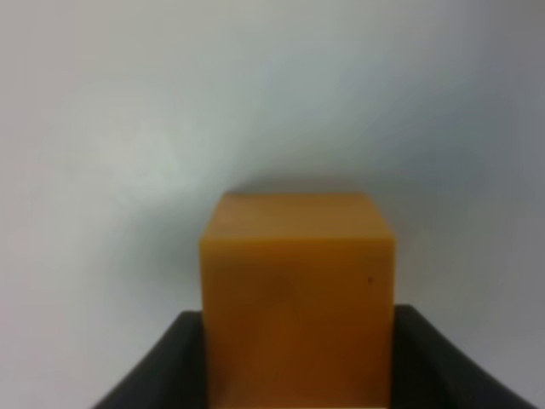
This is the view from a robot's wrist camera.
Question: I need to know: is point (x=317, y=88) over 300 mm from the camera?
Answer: no

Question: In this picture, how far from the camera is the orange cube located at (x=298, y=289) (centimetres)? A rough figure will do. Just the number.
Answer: 12

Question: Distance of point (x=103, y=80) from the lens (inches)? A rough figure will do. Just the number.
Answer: 5

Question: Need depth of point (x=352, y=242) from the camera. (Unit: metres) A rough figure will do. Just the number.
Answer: 0.11

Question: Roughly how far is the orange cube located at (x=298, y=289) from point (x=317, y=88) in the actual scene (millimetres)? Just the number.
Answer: 50

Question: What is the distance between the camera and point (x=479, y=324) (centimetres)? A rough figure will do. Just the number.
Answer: 10

